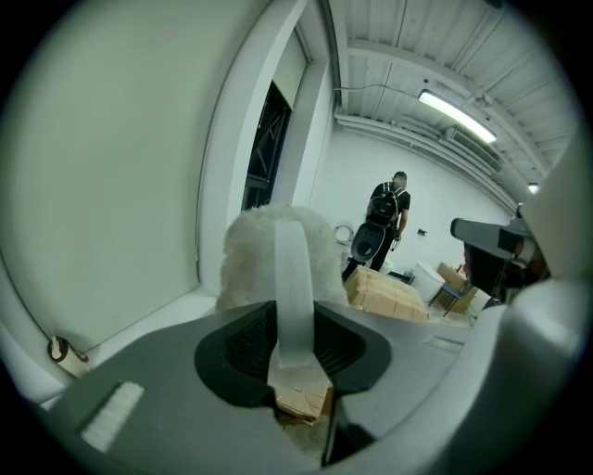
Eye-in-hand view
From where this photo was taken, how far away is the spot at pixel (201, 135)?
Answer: Roughly 0.465 m
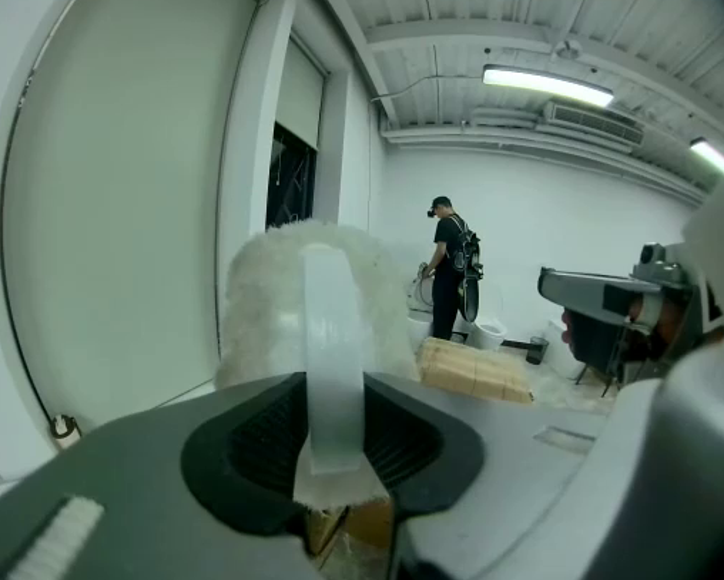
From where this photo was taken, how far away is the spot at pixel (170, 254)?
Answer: Roughly 0.607 m
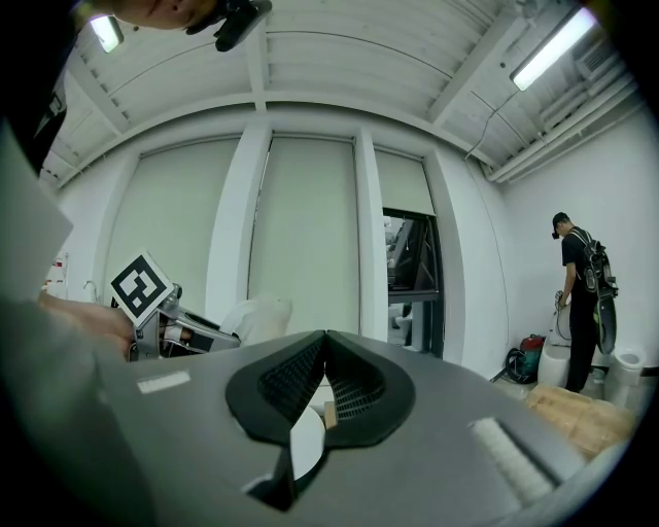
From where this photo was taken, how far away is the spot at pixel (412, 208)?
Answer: Roughly 1.336 m
